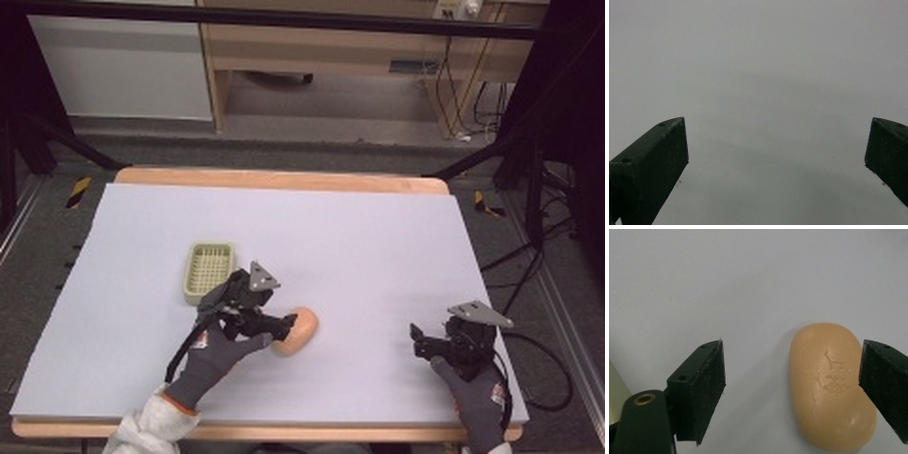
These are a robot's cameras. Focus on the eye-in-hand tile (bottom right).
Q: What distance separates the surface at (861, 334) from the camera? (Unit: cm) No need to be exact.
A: 18 centimetres
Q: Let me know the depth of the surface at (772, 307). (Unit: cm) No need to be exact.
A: 19 centimetres
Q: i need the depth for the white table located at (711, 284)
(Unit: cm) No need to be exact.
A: 21 centimetres
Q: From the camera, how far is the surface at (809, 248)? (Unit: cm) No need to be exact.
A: 23 centimetres
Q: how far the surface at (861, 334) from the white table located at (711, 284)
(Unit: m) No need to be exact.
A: 0.15 metres
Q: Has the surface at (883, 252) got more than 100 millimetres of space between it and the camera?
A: Yes
